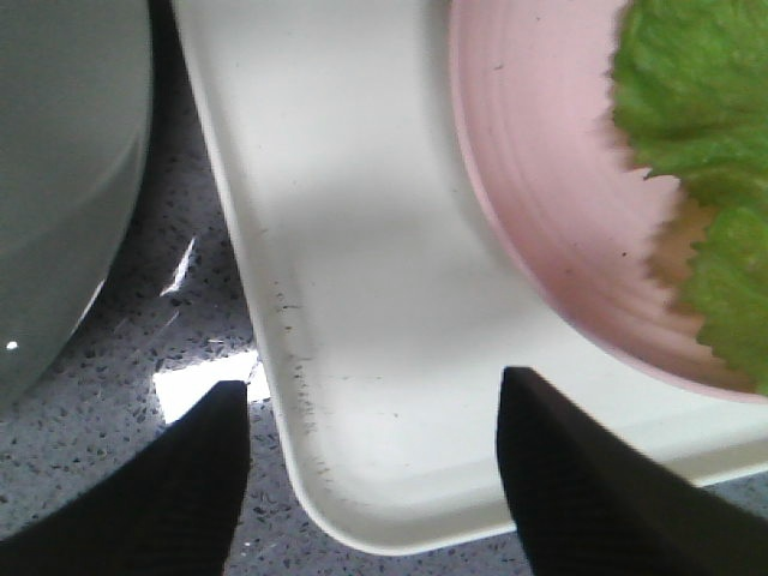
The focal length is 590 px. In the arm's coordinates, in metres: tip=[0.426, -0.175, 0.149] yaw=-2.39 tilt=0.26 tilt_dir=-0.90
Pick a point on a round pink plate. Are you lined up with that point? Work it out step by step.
Round pink plate: at (601, 234)
Going straight down, the gripper lands at: (361, 333)
Gap right in the picture: about 0.077 m
Gap up in the picture: about 0.032 m
Picture right, in the arm's axes = (cos(yaw), sin(yaw)) = (cos(-2.39), sin(-2.39)) = (-0.731, -0.683)
Picture up, in the arm's axes = (-sin(yaw), cos(yaw)) = (0.683, -0.731)
Move = gap right * picture right + gap up * picture up = 0.077 * (-0.731, -0.683) + 0.032 * (0.683, -0.731) = (-0.034, -0.076) m
Goal = tip + move = (0.426, -0.175) + (-0.034, -0.076) = (0.392, -0.251) m
Distance to move = sqrt((-0.034)^2 + (-0.076)^2) = 0.083 m
Lined up (within 0.02 m)? 0.083 >= 0.02, so no
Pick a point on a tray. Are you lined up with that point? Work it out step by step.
Tray: at (393, 309)
Going straight down, the gripper lands at: (361, 333)
Gap right in the picture: about 0.010 m
Gap up in the picture: about 0.007 m
Picture right, in the arm's axes = (cos(yaw), sin(yaw)) = (cos(-2.39), sin(-2.39)) = (-0.731, -0.683)
Picture up, in the arm's axes = (-sin(yaw), cos(yaw)) = (0.683, -0.731)
Move = gap right * picture right + gap up * picture up = 0.010 * (-0.731, -0.683) + 0.007 * (0.683, -0.731) = (-0.003, -0.012) m
Goal = tip + move = (0.426, -0.175) + (-0.003, -0.012) = (0.423, -0.187) m
Distance to move = sqrt((-0.003)^2 + (-0.012)^2) = 0.012 m
Lined up (within 0.02 m)? 0.012 < 0.02, so yes
